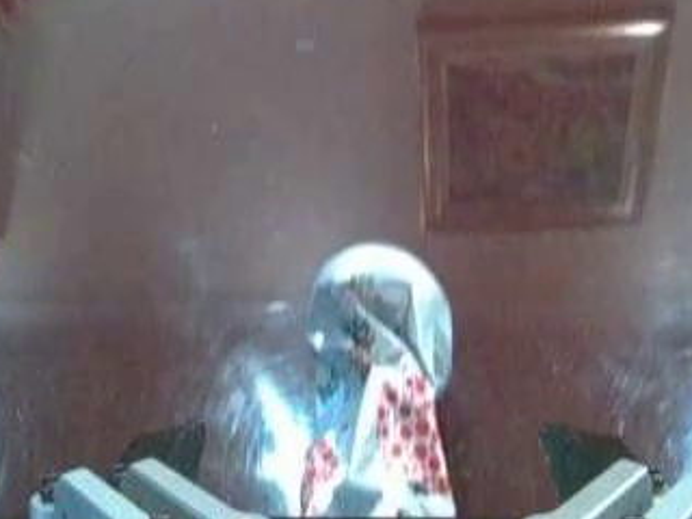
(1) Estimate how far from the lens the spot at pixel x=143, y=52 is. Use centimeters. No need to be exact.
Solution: 53 cm
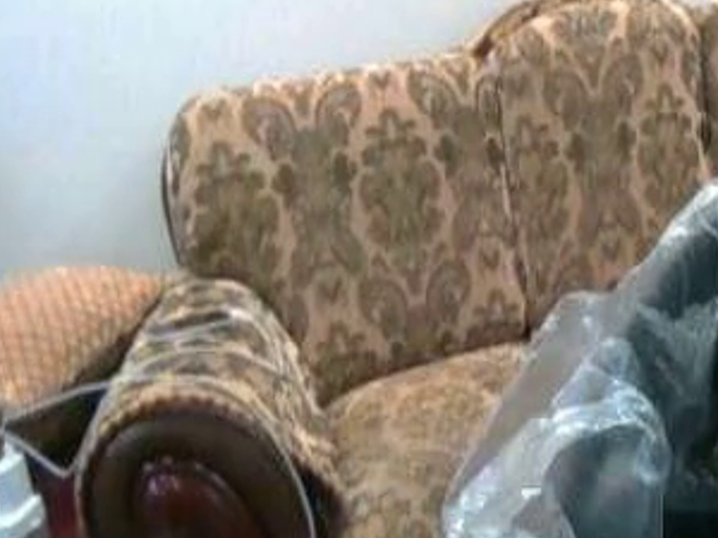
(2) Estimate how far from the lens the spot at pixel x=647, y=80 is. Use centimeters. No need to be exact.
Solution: 188 cm
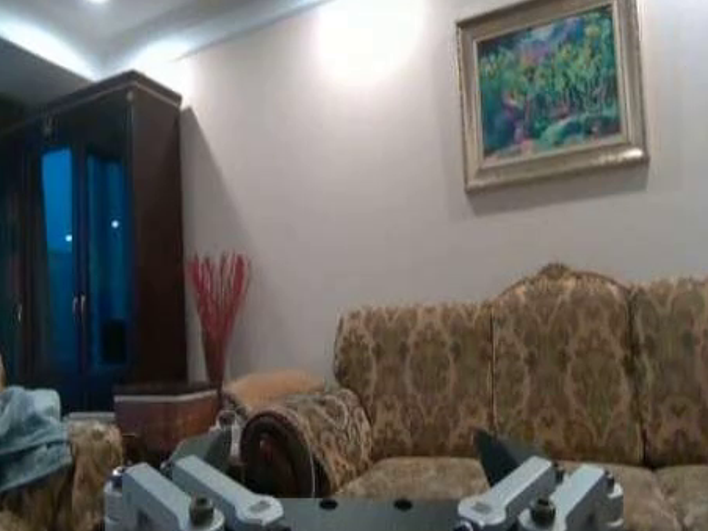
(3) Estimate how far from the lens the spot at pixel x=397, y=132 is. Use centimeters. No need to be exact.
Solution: 281 cm
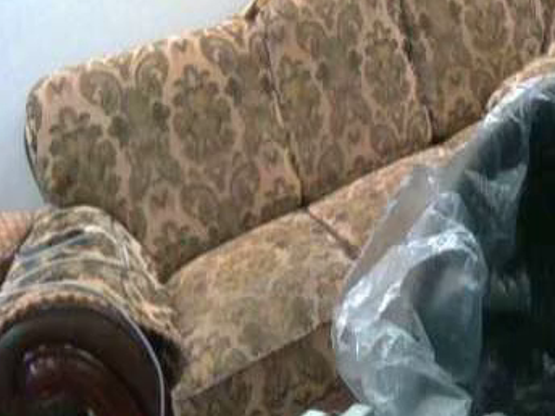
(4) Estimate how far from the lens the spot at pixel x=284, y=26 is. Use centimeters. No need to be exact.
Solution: 187 cm
